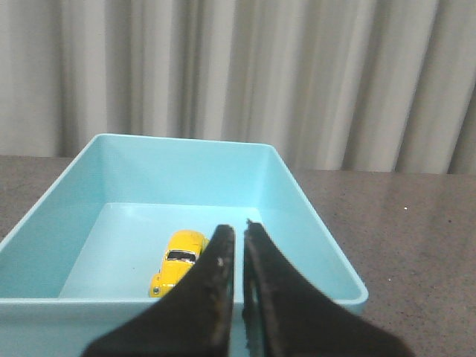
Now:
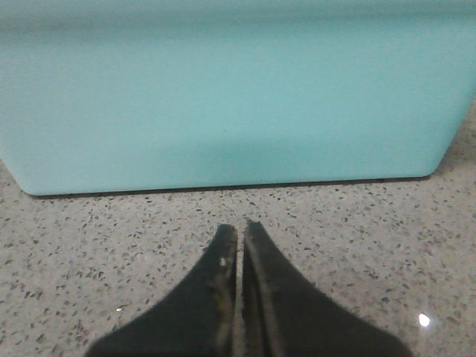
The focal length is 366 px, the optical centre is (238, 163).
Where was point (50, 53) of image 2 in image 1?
[58, 334]
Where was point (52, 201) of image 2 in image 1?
out of view
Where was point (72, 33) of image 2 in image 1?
[76, 325]
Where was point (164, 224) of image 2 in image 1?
out of view
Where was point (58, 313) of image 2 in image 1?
out of view
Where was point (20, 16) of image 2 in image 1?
[45, 316]
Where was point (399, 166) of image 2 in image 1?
out of view
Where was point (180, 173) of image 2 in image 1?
out of view
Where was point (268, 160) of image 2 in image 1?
out of view
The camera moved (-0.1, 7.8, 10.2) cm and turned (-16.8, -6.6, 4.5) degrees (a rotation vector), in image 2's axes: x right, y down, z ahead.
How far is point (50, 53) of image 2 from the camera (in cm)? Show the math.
Match in image 1: (58, 334)
Lens distortion: small
Corrected for the turn = (58, 334) rotated by (16.8, 6.6, -4.5) degrees = (129, 222)
Shift in y = 222 - 53 = 169 px
Pixels from centre = 222 - 163 = 59 px
Depth = (focal length * move down - pixels from centre * move ahead) / shift = (366 * 7.8 - 59 * 10.2) / 169 = (2854.8 - 601.8) / 169 = 2253 / 169 = 13.3 cm
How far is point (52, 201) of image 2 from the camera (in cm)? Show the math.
Match in image 1: out of view, so can't triangulate
Depth ~ 18.8 cm
